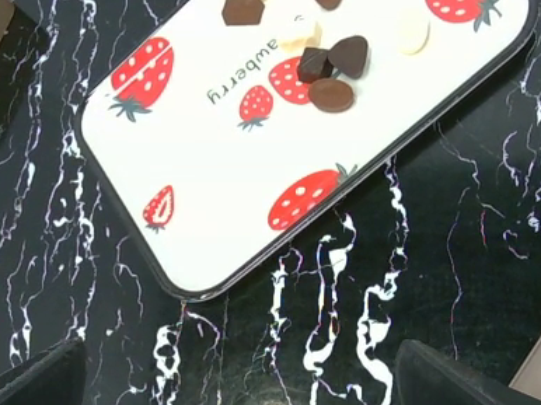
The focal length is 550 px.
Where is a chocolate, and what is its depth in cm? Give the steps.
Location: (241, 10)
Edges: (222, 12), (262, 10)
Apparent size = sqrt((262 - 222)**2 + (12 - 10)**2) = 40 px
Real size ~ 3.7 cm
Depth = focal length * real size / apparent size = 550 * 3.7 / 40 = 50.9 cm
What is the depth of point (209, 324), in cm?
44.4
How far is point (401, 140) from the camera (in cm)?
39.9
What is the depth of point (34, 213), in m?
0.555
